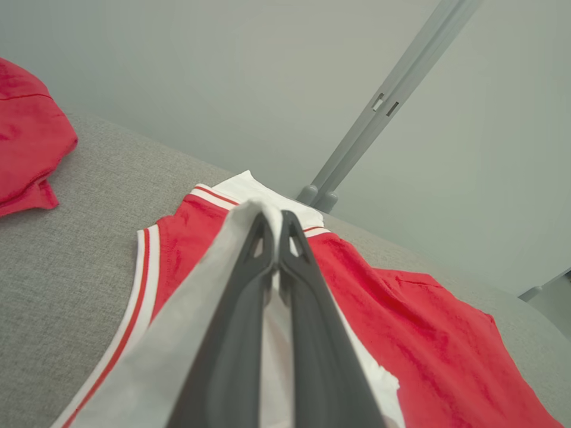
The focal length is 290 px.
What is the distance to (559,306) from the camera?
1.65 meters

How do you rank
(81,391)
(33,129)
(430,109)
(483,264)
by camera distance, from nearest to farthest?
(81,391) → (33,129) → (430,109) → (483,264)

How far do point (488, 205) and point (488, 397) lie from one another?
25.22 inches

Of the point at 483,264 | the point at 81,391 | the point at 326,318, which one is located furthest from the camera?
the point at 483,264

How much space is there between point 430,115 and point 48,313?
2.192ft

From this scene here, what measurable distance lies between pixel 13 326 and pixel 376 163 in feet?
2.15

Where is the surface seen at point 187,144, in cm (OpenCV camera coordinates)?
(-21.3, -15.1, 61.5)

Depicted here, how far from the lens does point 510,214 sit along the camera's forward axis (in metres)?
0.80

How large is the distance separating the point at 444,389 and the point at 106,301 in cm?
24.8

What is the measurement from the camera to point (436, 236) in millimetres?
827

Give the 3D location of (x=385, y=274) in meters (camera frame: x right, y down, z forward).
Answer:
(0.103, 0.062, 0.308)

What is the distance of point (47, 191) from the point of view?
18.4cm

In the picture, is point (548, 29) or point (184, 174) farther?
point (548, 29)

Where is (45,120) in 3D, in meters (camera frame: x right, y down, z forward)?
(-0.190, -0.074, 0.212)

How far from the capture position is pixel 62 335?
0.457ft

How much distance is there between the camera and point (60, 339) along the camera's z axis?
13.7 centimetres

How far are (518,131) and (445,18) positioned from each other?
0.31 meters

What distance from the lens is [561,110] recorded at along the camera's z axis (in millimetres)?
600

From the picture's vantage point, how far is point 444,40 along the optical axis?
0.51 m

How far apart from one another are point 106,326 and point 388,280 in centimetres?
25.0

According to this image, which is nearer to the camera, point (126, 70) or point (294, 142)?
point (126, 70)

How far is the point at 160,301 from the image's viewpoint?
17.5 cm

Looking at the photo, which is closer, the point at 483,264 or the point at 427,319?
the point at 427,319
